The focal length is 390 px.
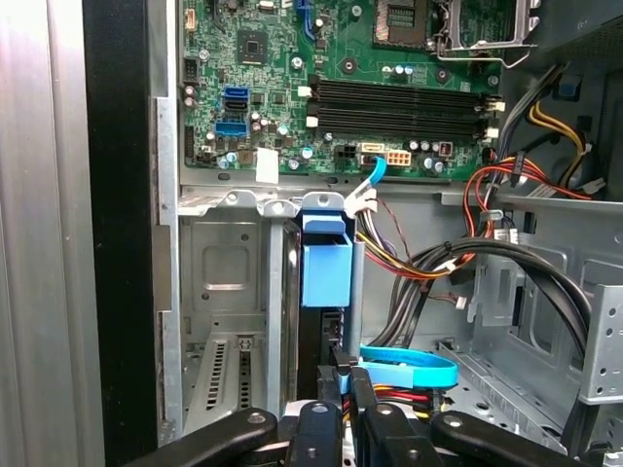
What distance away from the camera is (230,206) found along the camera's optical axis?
15.2 centimetres

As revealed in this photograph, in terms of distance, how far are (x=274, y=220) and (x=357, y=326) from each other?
0.063m

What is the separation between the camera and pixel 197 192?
293 millimetres

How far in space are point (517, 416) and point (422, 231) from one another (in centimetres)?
15.6

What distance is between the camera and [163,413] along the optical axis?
0.149 metres

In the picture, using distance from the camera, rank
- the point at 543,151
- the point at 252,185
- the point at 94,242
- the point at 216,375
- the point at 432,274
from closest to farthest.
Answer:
the point at 94,242 < the point at 216,375 < the point at 432,274 < the point at 252,185 < the point at 543,151

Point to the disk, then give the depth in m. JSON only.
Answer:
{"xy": [326, 266], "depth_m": 0.161}

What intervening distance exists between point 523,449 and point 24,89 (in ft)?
1.152

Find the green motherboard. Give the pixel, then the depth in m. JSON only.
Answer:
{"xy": [370, 88], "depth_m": 0.291}

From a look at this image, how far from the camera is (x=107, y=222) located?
129 millimetres

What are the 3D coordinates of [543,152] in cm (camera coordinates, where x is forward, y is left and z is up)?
(33.7, -20.5, 7.6)

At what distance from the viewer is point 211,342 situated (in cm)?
30.0

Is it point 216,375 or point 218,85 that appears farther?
point 218,85

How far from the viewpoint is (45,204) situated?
0.938 feet

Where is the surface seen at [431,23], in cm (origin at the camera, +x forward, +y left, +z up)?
(29.5, -9.3, 16.6)

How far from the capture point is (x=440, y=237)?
33.8 cm

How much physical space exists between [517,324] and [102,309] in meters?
0.343

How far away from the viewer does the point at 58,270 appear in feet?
0.966

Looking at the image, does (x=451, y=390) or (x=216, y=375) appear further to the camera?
(x=451, y=390)
